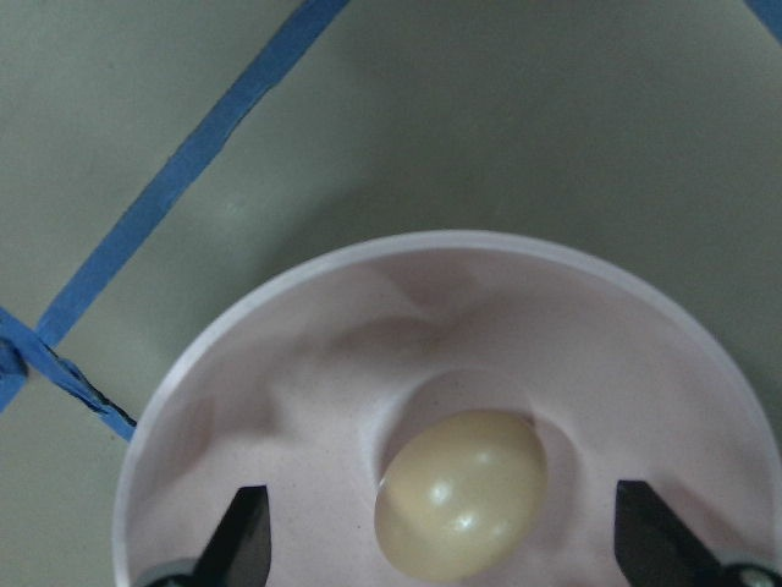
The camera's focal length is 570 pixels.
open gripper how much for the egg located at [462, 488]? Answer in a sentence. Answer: The egg located at [462, 488] has a width of 56 mm.
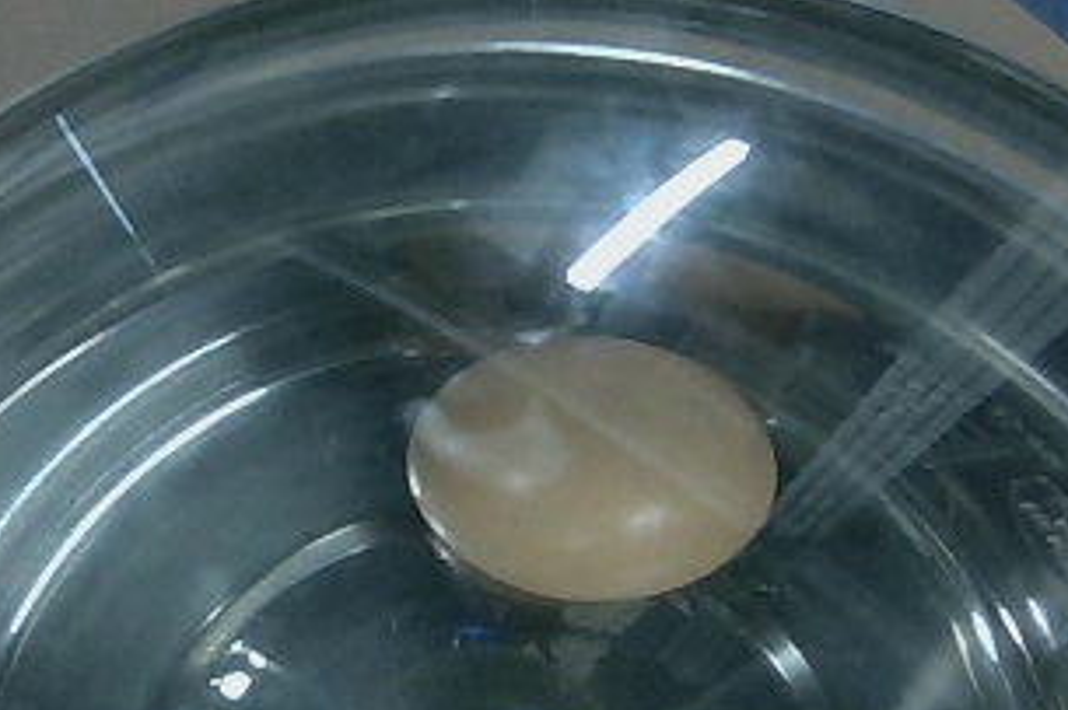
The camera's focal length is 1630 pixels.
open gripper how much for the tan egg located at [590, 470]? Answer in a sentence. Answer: The tan egg located at [590, 470] has a width of 60 mm.
